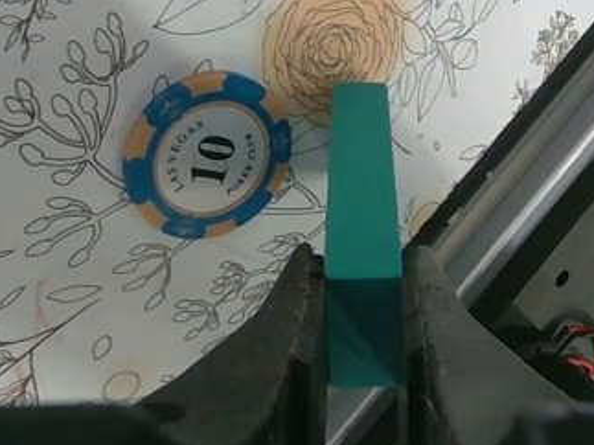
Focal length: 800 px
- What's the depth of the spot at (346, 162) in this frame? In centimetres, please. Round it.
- roughly 16 centimetres
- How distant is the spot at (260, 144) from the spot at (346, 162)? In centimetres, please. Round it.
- roughly 3 centimetres
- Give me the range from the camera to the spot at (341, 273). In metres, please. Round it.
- roughly 0.14 metres
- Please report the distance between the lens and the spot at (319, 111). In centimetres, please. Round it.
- roughly 19 centimetres
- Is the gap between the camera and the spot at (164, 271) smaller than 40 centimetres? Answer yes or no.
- yes
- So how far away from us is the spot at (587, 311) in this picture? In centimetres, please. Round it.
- roughly 28 centimetres
